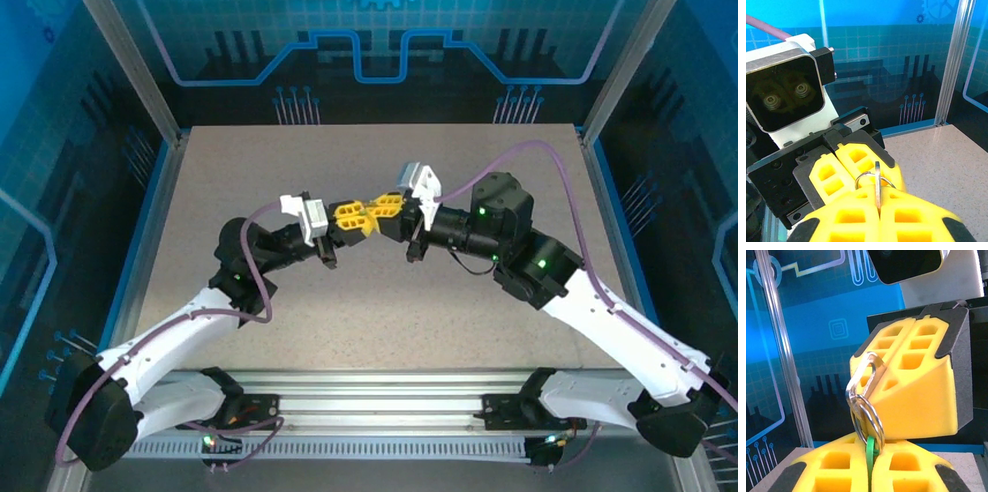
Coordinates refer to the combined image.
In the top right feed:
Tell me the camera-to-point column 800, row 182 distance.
4.5 inches

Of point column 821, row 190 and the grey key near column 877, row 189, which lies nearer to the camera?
the grey key near column 877, row 189

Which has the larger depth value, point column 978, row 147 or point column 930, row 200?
point column 978, row 147

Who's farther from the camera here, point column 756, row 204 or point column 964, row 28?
point column 964, row 28

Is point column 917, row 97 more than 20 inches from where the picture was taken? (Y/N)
Y

